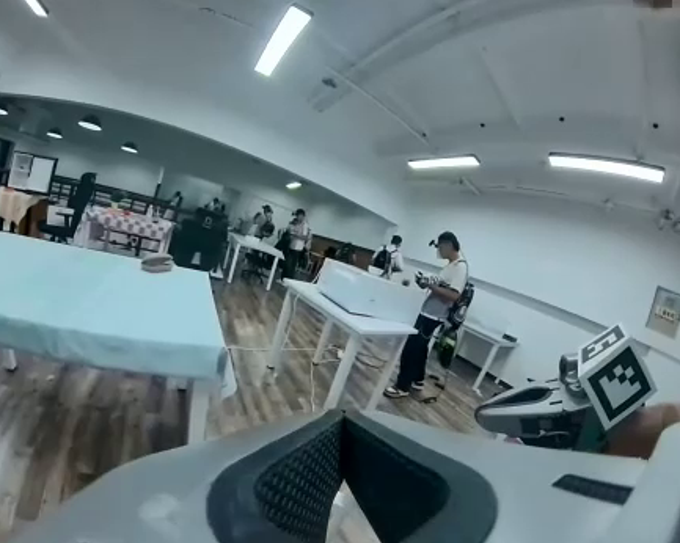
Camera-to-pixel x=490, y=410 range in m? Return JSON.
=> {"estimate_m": 0.22}
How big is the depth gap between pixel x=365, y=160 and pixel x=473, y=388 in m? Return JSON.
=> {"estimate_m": 1.90}
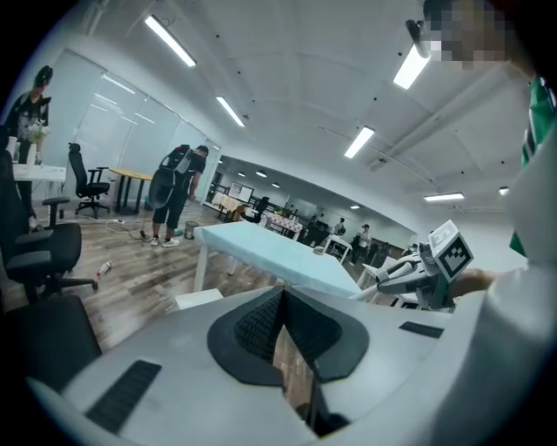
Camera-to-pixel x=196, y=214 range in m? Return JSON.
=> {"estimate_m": 3.29}
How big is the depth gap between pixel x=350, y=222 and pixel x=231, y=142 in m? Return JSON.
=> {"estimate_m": 0.77}
